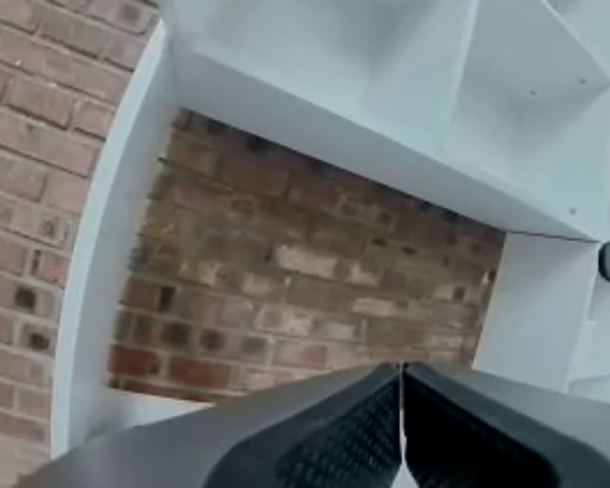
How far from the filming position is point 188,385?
0.62m

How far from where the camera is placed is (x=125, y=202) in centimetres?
34.5

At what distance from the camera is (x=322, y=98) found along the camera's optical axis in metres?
0.30

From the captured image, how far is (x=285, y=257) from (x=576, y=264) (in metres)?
0.54

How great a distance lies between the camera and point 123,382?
581 mm

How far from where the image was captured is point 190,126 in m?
0.55

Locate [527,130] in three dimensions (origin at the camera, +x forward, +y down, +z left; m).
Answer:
(0.644, -0.251, -0.491)

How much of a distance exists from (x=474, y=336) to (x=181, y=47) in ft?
2.87

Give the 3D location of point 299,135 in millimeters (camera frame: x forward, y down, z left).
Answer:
(442, -139, 11)

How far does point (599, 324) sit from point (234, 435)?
912 millimetres

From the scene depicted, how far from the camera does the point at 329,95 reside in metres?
0.30

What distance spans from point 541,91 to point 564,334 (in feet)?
1.71

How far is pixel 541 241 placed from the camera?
0.59 meters

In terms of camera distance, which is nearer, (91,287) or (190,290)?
(91,287)

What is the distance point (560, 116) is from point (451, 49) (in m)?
0.43

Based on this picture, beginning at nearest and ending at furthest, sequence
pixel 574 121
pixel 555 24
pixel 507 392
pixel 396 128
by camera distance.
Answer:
pixel 507 392, pixel 396 128, pixel 555 24, pixel 574 121

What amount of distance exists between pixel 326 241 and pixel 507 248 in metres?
0.40

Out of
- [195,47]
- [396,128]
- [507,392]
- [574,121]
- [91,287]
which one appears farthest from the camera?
[574,121]

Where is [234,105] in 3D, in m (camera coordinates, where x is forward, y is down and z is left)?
(0.400, -0.160, 0.088)

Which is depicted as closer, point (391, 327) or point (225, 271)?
point (225, 271)

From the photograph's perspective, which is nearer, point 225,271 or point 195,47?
point 195,47

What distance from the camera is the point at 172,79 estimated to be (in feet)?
1.13

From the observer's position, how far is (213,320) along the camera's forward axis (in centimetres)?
61.3
